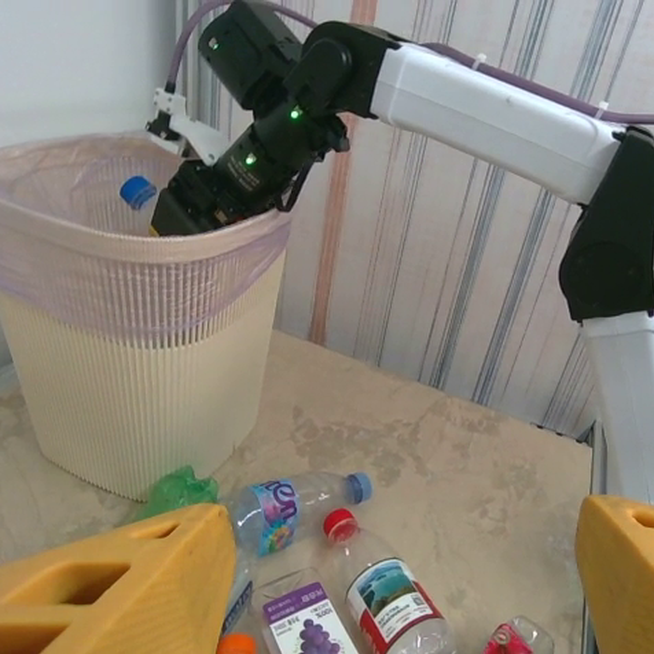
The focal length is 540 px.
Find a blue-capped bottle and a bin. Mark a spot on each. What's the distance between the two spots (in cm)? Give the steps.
Blue-capped bottle: pixel (274, 514), depth ≈ 49.0 cm
Bin: pixel (136, 333), depth ≈ 42.6 cm
Offset across the image ≈ 19.3 cm
Depth offset = 49.0 - 42.6 = 6.4 cm
Straight-line distance = √(offset across the image² + depth offset²) = √(19.3² + 6.4²) = 20.3 cm
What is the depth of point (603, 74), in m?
0.64
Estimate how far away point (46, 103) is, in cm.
67.8
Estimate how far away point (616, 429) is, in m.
0.44
